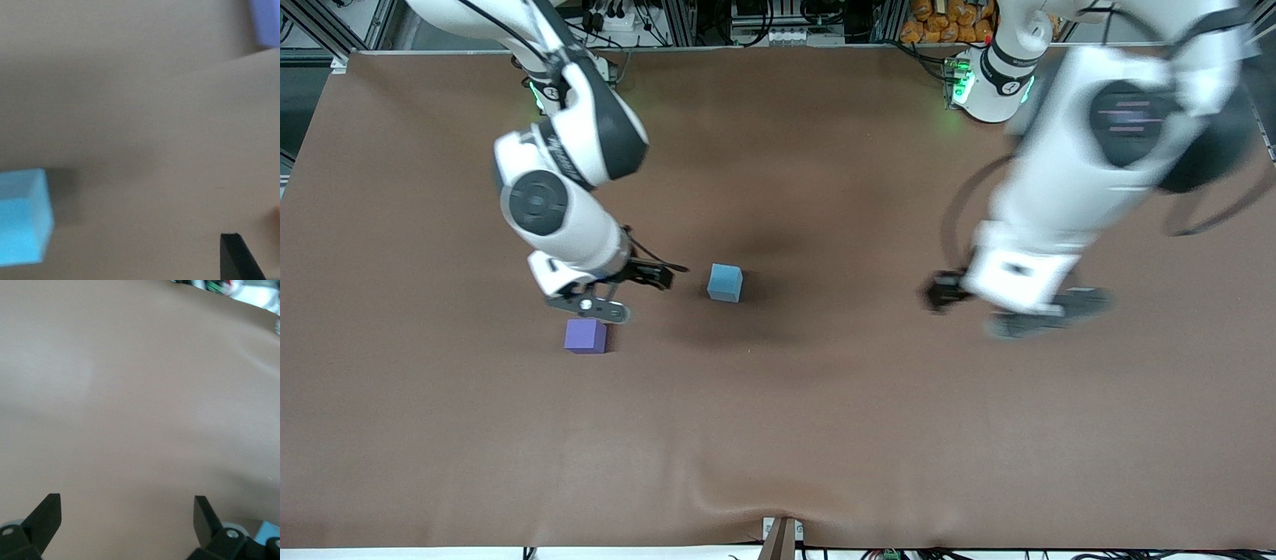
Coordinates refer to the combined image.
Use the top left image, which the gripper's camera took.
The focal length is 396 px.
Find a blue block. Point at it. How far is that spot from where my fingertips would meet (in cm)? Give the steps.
Where the fingertips would meet: pixel (104, 241), depth: about 16.4 cm
Blue block: pixel (8, 214), depth: about 31.6 cm
Forward = object depth - fingertip depth = 31.6 - 16.4 = 15.2 cm
Right of the fingertips: about -8.8 cm
Down from the fingertips: about 3.4 cm
Distance = sqrt(forward^2 + right^2 + down^2) = sqrt(15.2^2 + (-8.8)^2 + 3.4^2) = 17.9 cm
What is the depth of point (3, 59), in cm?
34.8
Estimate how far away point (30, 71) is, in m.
0.351
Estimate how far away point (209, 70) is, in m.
0.354
